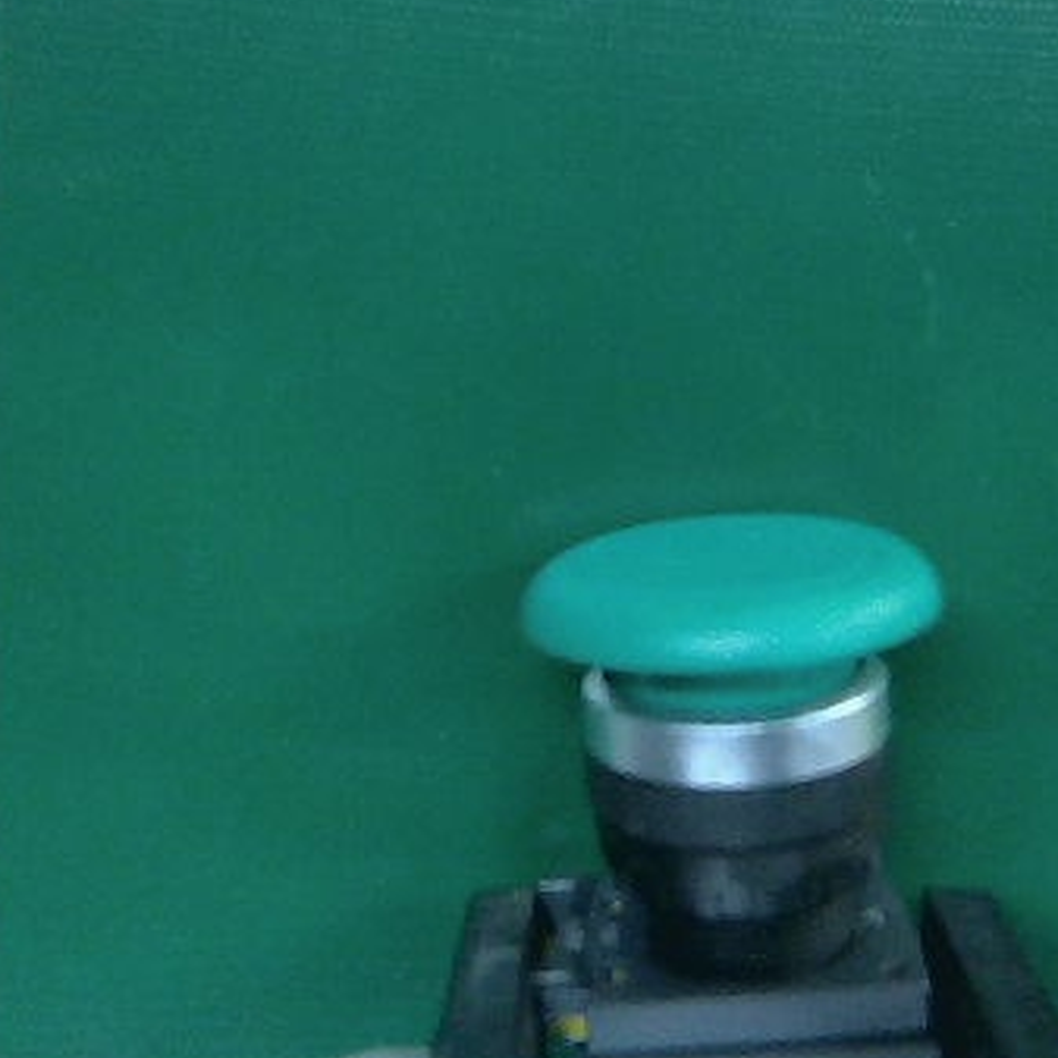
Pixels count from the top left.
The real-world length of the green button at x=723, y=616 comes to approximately 4 centimeters.
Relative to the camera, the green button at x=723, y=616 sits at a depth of 13 centimeters.
